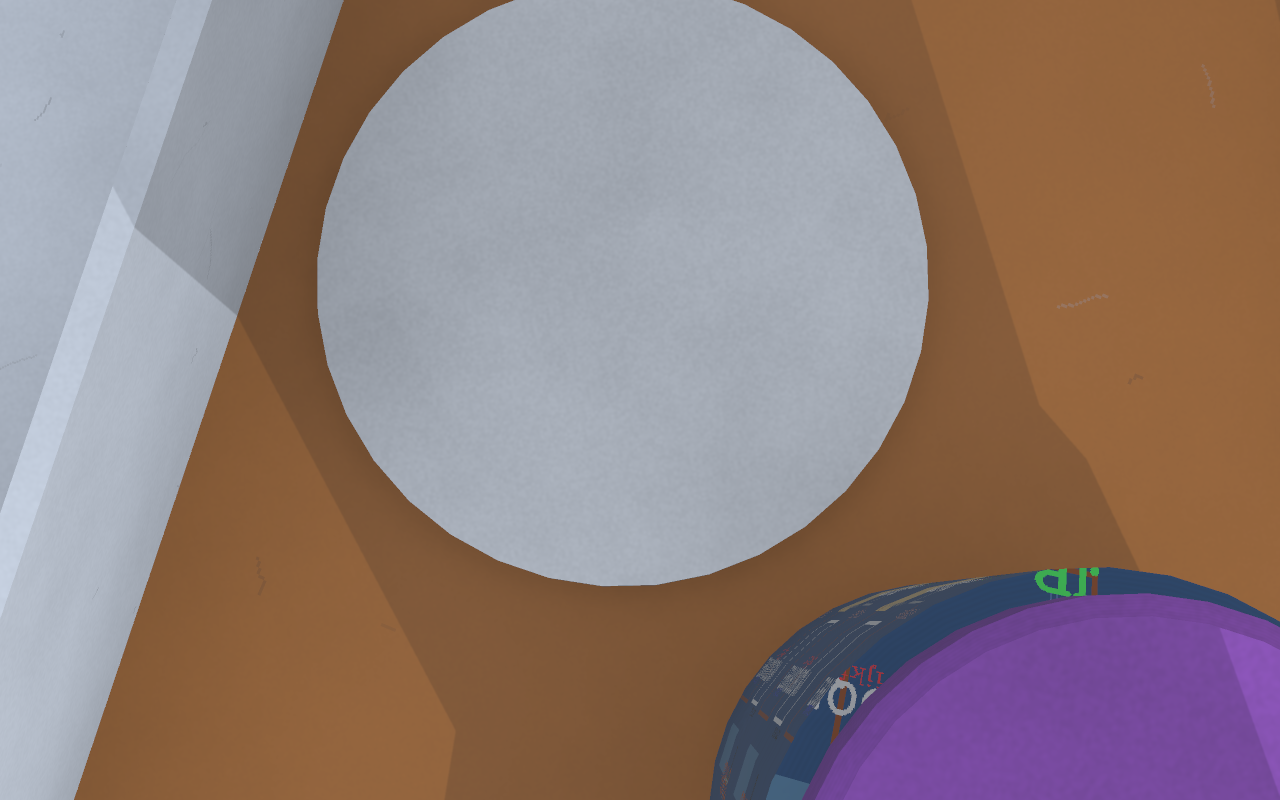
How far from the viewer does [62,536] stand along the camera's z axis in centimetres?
30.0

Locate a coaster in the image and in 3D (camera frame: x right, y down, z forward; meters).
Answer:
[622, 286], at (-0.003, -0.017, 0.358)

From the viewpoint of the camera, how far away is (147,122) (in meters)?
0.288

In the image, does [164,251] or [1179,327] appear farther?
[1179,327]

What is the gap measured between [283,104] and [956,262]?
0.341 feet

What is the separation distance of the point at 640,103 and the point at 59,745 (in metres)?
0.127

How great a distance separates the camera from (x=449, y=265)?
14.10 inches

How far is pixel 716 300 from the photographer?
357mm

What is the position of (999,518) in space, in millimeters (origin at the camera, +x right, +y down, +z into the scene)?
(54, 18, 358)

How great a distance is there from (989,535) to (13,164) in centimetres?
15.8

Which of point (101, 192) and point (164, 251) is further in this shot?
point (101, 192)

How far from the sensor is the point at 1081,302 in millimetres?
361

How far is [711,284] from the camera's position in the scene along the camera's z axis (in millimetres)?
358

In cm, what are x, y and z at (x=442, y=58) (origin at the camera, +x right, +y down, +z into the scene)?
(-3.0, -5.2, 36.1)

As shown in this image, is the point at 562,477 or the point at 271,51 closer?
the point at 271,51

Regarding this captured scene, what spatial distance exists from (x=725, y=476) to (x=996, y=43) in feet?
0.259

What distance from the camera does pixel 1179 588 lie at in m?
0.227

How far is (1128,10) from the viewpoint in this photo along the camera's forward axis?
1.199 ft
